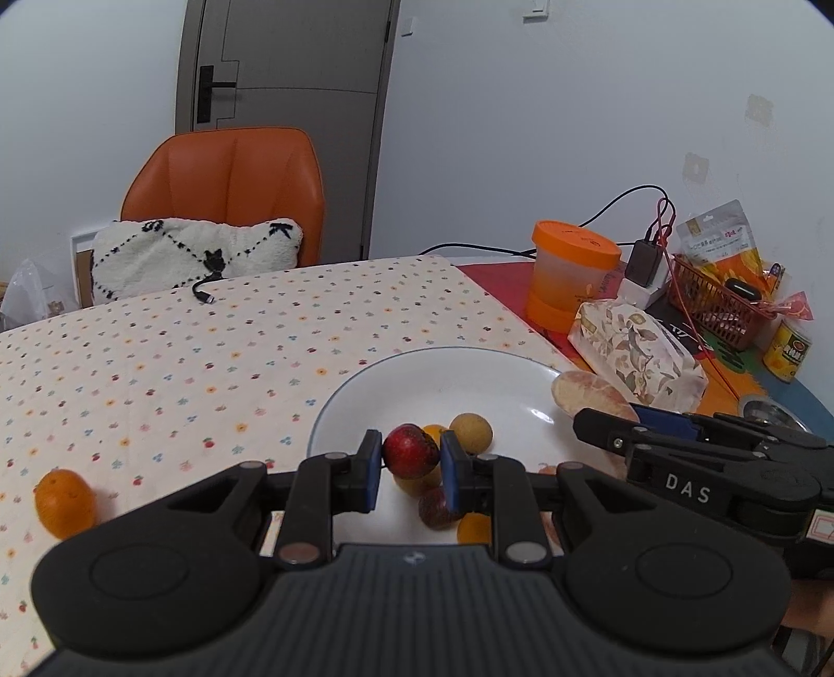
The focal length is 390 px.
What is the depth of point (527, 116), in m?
0.883
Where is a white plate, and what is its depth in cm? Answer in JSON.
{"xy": [427, 386], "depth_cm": 26.6}
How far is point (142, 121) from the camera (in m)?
0.998
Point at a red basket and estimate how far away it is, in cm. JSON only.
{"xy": [713, 306], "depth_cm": 49.1}
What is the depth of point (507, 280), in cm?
51.1
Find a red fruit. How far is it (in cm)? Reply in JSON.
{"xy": [409, 452], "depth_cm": 14.2}
